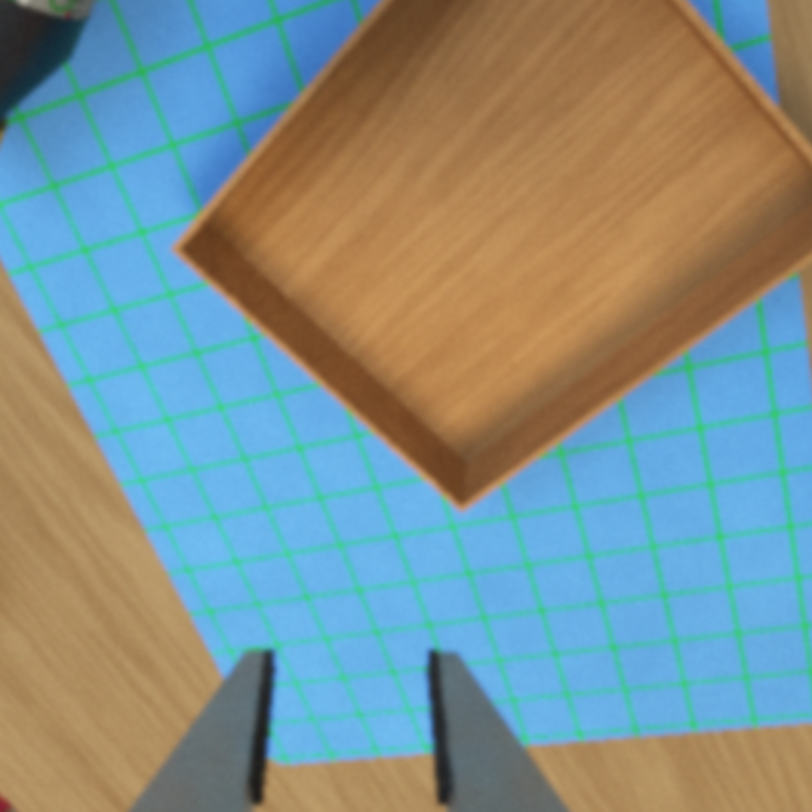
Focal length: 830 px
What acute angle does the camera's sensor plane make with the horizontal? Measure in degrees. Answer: 30 deg
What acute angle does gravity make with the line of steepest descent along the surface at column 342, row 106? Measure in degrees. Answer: 89 deg
